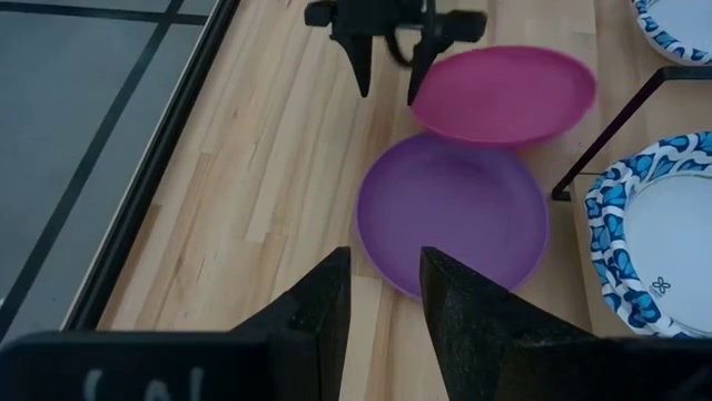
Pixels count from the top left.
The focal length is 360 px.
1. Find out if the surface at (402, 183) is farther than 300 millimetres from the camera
Yes.
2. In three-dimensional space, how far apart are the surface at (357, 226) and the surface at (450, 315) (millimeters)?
295 millimetres.
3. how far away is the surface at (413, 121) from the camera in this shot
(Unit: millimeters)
452 millimetres.
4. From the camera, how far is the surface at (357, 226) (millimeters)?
376 millimetres.
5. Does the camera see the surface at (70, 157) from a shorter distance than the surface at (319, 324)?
No.
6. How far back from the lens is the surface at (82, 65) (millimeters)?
1840 millimetres.
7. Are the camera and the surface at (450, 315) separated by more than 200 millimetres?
No.
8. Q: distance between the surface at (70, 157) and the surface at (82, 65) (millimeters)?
584 millimetres.
